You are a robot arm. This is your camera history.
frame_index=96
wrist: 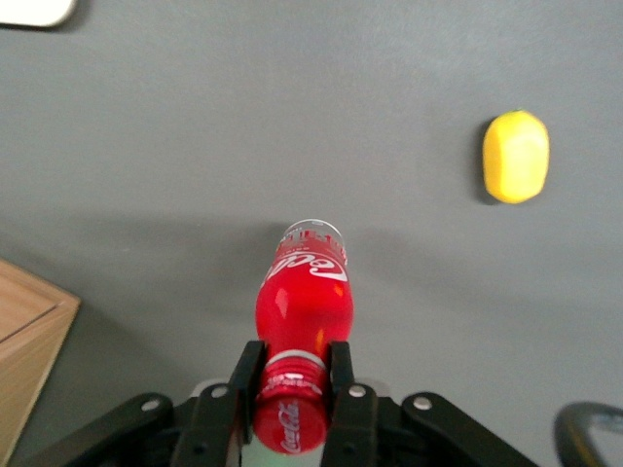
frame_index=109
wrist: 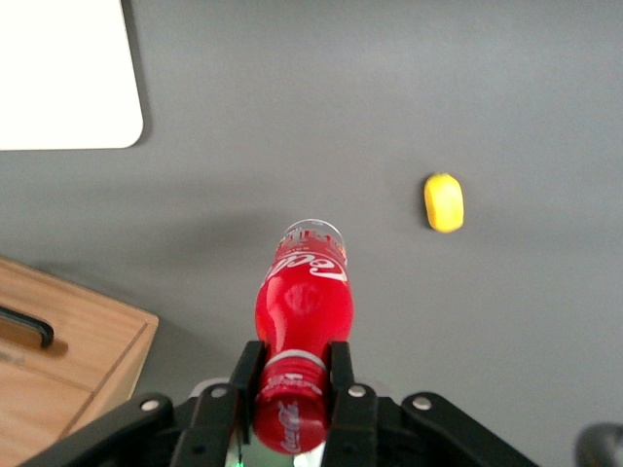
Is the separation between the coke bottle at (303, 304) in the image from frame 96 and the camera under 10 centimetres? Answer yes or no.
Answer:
No.
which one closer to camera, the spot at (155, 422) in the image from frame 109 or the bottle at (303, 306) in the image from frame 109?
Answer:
Closer: the spot at (155, 422) in the image from frame 109
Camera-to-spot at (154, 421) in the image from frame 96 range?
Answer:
That's 9.9 centimetres.
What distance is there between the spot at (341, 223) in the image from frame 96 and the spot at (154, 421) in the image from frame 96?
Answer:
I get 29.7 centimetres.
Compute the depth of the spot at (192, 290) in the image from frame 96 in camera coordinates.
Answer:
Maybe 40.7 centimetres.
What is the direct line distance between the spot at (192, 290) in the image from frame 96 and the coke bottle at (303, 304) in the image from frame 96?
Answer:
Estimated: 27.7 centimetres.
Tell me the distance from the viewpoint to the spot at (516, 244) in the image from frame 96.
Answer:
I'd estimate 38.6 centimetres.
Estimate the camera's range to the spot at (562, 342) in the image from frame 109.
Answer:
63.0 centimetres or so.
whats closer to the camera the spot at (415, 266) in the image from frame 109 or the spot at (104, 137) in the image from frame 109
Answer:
I'd say the spot at (104, 137) in the image from frame 109.
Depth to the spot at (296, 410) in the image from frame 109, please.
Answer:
Roughly 11.7 centimetres.
